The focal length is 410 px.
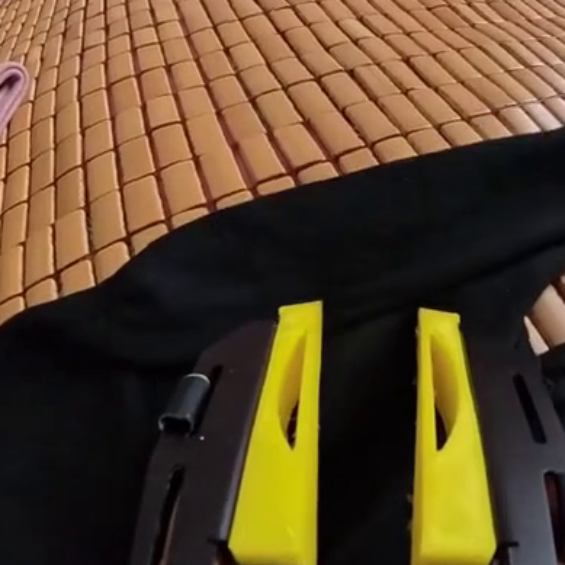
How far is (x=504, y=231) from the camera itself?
8.62 inches

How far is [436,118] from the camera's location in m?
0.284

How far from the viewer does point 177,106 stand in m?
0.329

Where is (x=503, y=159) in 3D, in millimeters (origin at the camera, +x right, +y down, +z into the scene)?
(144, -86, 239)

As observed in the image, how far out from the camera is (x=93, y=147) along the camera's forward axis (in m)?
0.319

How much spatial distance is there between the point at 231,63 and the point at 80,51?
0.647 ft

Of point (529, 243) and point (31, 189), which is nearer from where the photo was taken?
point (529, 243)

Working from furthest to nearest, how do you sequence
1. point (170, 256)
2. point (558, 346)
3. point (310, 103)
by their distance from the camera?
point (310, 103)
point (170, 256)
point (558, 346)

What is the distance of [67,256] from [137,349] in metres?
0.101

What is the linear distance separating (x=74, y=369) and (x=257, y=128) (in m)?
0.206

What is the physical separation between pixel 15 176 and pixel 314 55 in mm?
287

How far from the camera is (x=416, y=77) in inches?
12.29

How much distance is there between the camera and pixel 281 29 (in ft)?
1.211

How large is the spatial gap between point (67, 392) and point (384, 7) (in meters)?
0.453

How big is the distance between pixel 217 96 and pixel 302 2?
0.180 m

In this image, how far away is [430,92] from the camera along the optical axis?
30.0 centimetres

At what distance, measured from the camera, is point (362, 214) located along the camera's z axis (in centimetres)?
23.0

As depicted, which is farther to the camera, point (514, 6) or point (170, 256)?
point (514, 6)

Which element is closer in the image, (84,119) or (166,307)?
(166,307)

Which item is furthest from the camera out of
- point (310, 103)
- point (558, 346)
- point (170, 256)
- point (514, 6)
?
point (514, 6)

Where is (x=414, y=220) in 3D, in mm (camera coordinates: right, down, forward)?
(76, -37, 227)

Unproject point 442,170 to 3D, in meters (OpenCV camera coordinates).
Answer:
(0.098, -0.072, 0.239)

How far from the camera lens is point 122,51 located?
1.248 ft
